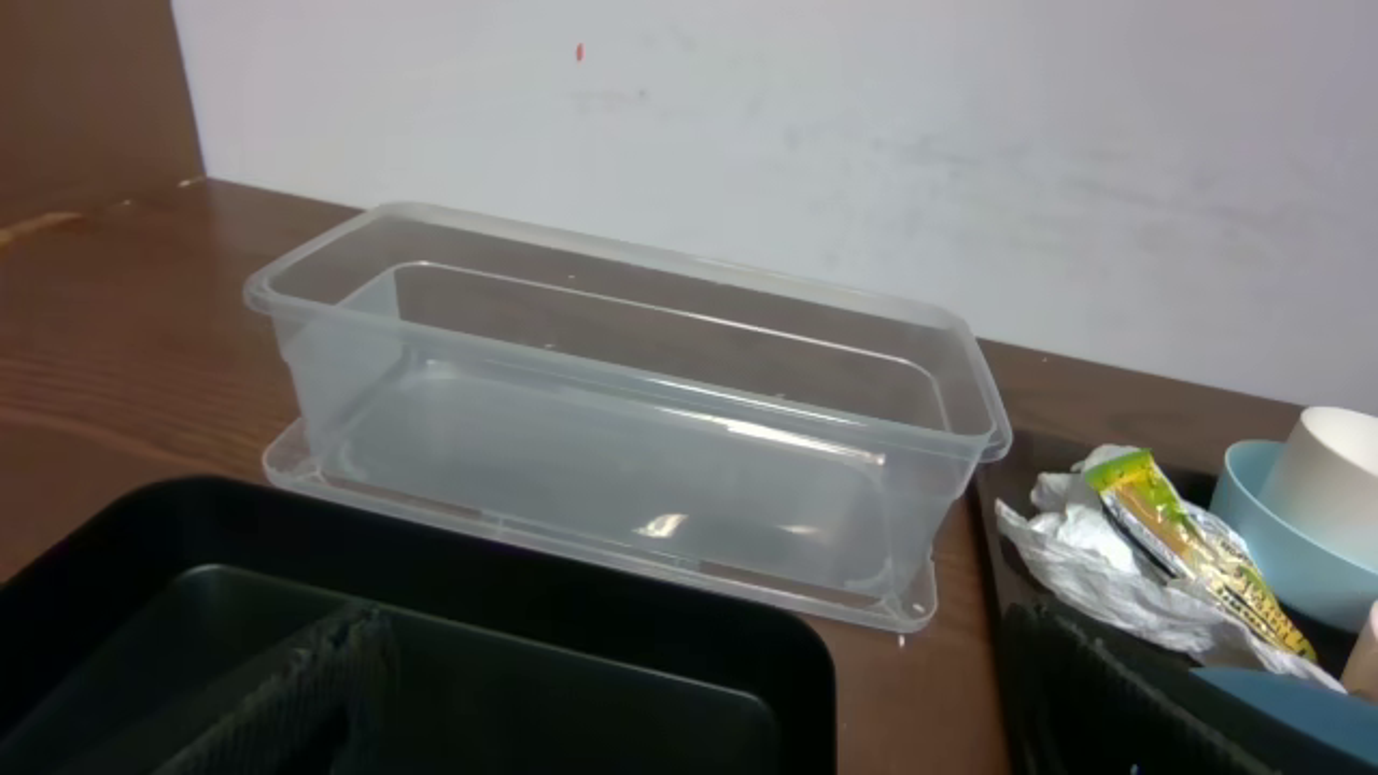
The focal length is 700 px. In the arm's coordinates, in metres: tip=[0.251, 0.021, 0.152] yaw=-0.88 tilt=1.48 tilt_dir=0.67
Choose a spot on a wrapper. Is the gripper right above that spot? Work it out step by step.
Wrapper: pixel (1174, 547)
Spot straight below the gripper: below the image
Gap right in the image: about 0.252 m
Gap up in the image: about 0.177 m
Image right, in the arm's axes = (cos(yaw), sin(yaw)) = (cos(-0.88), sin(-0.88)) = (0.637, -0.771)
Image up, in the arm's axes = (-sin(yaw), cos(yaw)) = (0.771, 0.637)
Move = gap right * image right + gap up * image up = 0.252 * (0.637, -0.771) + 0.177 * (0.771, 0.637) = (0.297, -0.082) m
Goal = tip + move = (0.251, 0.021) + (0.297, -0.082) = (0.548, -0.061) m
Length of the move = sqrt(0.297^2 + (-0.082)^2) = 0.308 m
Lined up (within 0.02 m)? 0.308 >= 0.02, so no
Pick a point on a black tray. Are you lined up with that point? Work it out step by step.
Black tray: pixel (431, 644)
Spot straight below the gripper: below the image
Gap right in the image: about -0.074 m
Gap up in the image: about 0.116 m
Image right, in the arm's axes = (cos(yaw), sin(yaw)) = (cos(-0.88), sin(-0.88)) = (0.637, -0.771)
Image up, in the arm's axes = (-sin(yaw), cos(yaw)) = (0.771, 0.637)
Move = gap right * image right + gap up * image up = -0.074 * (0.637, -0.771) + 0.116 * (0.771, 0.637) = (0.042, 0.131) m
Goal = tip + move = (0.251, 0.021) + (0.042, 0.131) = (0.293, 0.152) m
Length of the move = sqrt(0.042^2 + 0.131^2) = 0.138 m
Lined up (within 0.02 m)? 0.138 >= 0.02, so no
